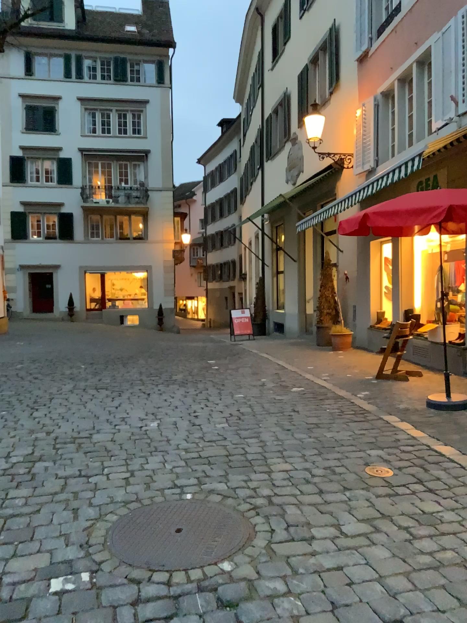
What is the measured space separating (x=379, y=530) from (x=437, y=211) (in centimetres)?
285

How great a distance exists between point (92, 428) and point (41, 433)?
16.4 inches

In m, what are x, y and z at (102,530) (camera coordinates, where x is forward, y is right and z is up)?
(2.69, -0.68, -1.18)

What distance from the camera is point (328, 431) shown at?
4453mm

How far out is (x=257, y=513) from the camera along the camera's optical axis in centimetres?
286

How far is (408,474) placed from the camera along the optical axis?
346cm

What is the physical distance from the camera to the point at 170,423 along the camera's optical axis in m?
4.68

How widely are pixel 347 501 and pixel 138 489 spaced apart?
127cm

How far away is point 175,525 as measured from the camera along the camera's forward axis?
8.92ft

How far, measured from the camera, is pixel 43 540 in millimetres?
2596

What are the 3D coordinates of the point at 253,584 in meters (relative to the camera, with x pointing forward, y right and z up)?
(2.22, 0.09, -1.20)

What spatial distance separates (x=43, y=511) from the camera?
291 centimetres

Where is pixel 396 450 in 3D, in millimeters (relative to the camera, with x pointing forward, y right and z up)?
(3939, 1249, -1108)

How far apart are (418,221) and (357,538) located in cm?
301

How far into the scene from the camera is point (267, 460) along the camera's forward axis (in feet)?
12.2

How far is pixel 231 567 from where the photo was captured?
2342 mm
